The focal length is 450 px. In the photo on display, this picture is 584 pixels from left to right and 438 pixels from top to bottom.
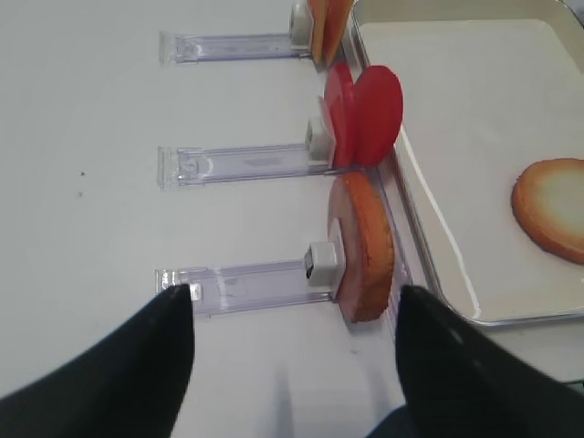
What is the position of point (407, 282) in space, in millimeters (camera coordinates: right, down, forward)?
(87, 64, 340)

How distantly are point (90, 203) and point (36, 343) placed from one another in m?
0.109

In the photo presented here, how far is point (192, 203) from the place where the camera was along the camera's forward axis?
1.192ft

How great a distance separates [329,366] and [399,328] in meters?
0.204

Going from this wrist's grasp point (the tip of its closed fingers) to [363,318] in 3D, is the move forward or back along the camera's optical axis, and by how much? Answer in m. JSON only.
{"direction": "forward", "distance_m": 0.153}

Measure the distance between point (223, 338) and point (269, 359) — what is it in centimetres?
3.5

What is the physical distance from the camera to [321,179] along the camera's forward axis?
387 mm

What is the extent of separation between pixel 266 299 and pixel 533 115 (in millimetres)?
317

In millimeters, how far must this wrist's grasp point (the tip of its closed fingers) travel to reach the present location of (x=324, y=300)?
211

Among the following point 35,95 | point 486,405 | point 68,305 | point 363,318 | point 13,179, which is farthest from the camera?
point 35,95

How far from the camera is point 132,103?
417mm

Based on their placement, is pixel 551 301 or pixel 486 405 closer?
pixel 486 405

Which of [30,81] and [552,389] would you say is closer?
[552,389]

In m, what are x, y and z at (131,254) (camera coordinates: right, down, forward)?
(-0.121, 0.042, 0.337)

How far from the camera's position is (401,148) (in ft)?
1.349

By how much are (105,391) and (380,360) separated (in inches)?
10.56

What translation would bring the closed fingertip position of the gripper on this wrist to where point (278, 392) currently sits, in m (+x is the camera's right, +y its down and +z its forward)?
(-0.010, 0.098, 0.172)

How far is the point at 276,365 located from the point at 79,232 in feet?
0.590

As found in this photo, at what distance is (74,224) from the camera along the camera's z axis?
13.65 inches

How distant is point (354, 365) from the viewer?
0.306 meters

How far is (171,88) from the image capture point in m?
0.431

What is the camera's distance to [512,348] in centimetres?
32.0

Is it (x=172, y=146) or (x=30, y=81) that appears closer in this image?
(x=172, y=146)

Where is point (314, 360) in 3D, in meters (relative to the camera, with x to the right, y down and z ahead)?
(0.015, 0.110, 0.305)

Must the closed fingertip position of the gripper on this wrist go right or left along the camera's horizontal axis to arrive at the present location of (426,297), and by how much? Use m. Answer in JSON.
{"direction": "right", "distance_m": 0.031}

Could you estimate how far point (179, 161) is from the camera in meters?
0.386

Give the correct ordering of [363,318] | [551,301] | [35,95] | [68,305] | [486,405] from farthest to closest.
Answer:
[35,95]
[551,301]
[68,305]
[363,318]
[486,405]
